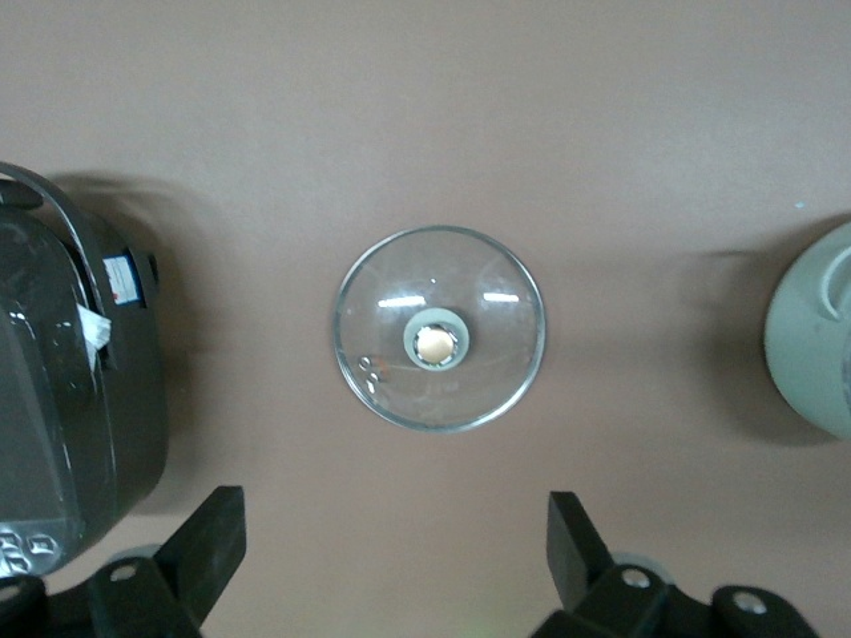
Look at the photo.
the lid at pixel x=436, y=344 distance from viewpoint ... 52 cm
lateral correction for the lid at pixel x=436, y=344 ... right
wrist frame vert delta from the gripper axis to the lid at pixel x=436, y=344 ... up: 1 cm
